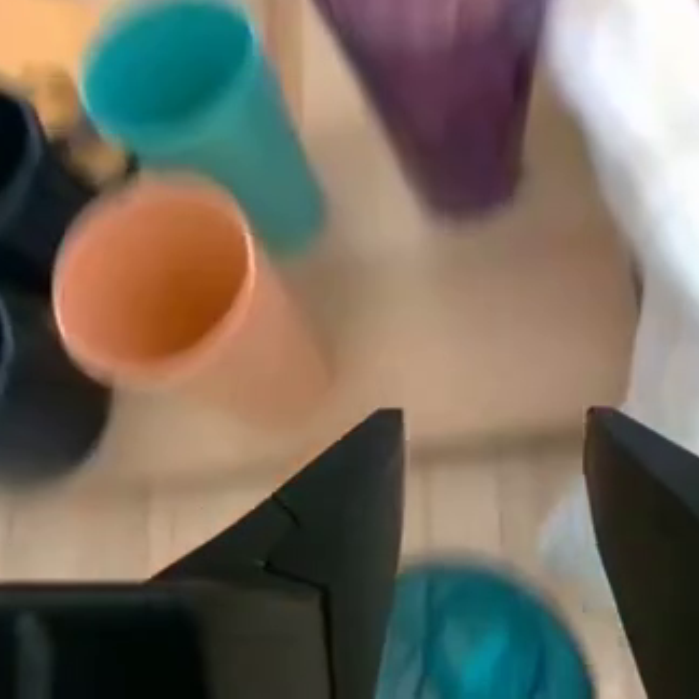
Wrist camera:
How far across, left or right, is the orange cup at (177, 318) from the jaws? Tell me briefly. Just about 127mm to the left.
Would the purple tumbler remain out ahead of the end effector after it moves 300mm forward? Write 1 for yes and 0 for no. 0
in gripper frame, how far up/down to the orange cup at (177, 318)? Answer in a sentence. Go 54mm down.
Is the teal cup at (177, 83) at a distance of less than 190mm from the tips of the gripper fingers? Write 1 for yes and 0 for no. 0
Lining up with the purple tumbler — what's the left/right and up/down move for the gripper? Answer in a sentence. Shift 5mm to the left and 64mm up.
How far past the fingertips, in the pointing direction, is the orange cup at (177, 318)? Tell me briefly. Looks like 192mm.
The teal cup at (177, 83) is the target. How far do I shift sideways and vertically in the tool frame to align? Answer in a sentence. Shift 133mm to the left and 44mm up.
